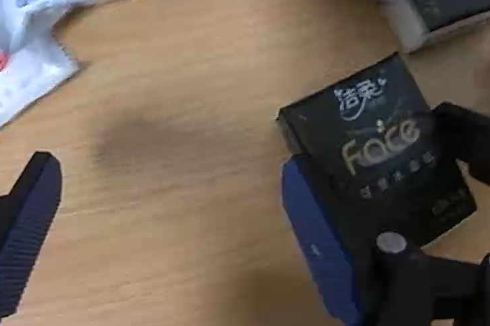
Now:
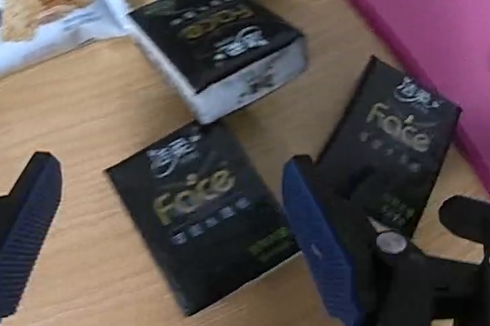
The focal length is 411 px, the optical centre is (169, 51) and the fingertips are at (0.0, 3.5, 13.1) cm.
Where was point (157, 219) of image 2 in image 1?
[346, 168]
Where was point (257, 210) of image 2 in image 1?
[438, 166]
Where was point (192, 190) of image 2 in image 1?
[380, 138]
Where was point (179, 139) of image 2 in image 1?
[365, 81]
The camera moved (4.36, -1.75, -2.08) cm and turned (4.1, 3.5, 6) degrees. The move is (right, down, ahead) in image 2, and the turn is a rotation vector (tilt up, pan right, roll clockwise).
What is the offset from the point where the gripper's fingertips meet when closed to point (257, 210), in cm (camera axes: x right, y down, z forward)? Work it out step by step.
In image 1: (438, 166)
Lens distortion: too large to triangulate
Depth ~ 13.0 cm
Right of the camera ~ 3.0 cm
Down from the camera ~ 5.4 cm
From the fingertips = (right, down, depth) - fingertips = (3.0, 5.4, 13.0) - (0.0, 3.5, 13.1) = (3.0, 1.9, -0.1) cm
Would closing now pinch that exact spot? no
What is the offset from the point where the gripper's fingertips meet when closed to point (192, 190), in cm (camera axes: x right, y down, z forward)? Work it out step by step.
In image 1: (380, 138)
Lens distortion: too large to triangulate
Depth ~ 13.6 cm
Right of the camera ~ 0.8 cm
Down from the camera ~ 4.8 cm
From the fingertips = (right, down, depth) - fingertips = (0.8, 4.8, 13.6) - (0.0, 3.5, 13.1) = (0.8, 1.3, 0.5) cm
Would closing now pinch that exact spot? maybe
